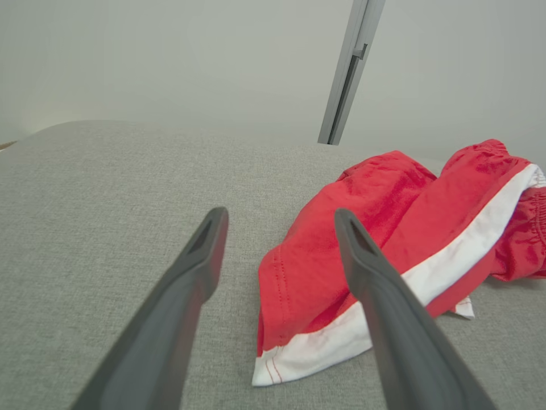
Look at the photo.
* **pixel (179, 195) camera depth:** 291 mm
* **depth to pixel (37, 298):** 193 mm
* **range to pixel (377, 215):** 243 mm
